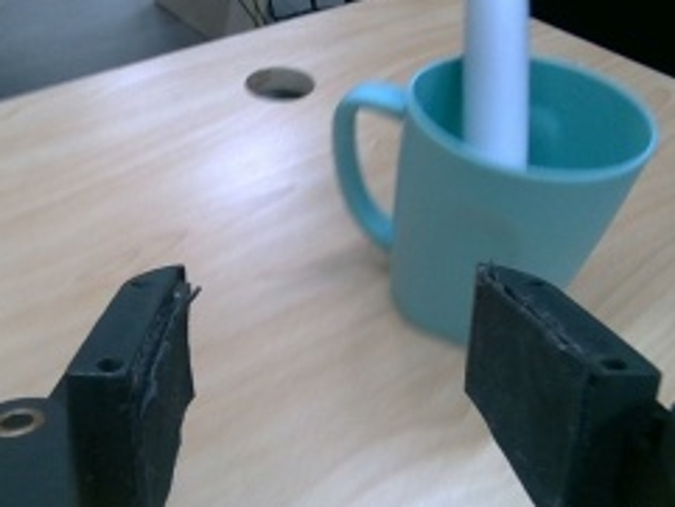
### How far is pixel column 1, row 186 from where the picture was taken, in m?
0.326 metres

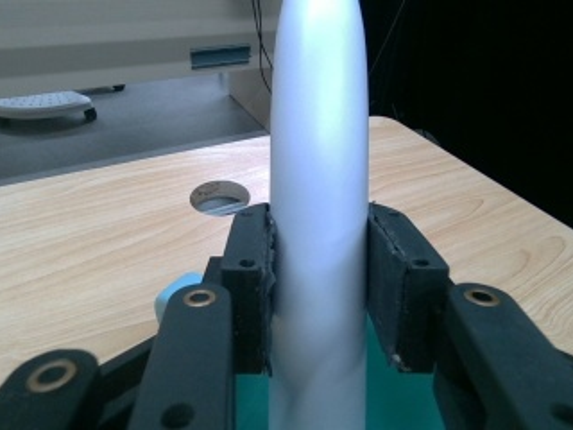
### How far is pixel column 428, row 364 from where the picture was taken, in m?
0.077 metres

